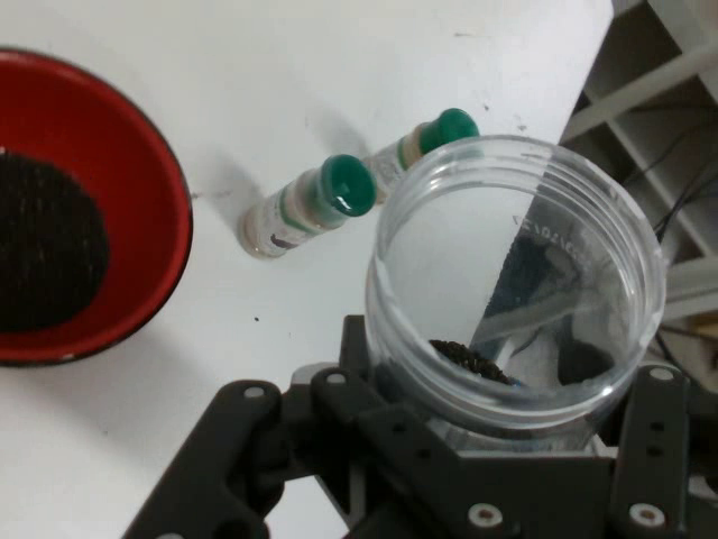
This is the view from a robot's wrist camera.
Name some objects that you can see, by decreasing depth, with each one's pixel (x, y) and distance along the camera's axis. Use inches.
- spice bottle: [389, 165]; 18.8 in
- spice bottle: [320, 200]; 14.7 in
- red bowl: [57, 112]; 14.1 in
- black granules: [54, 246]; 14.1 in

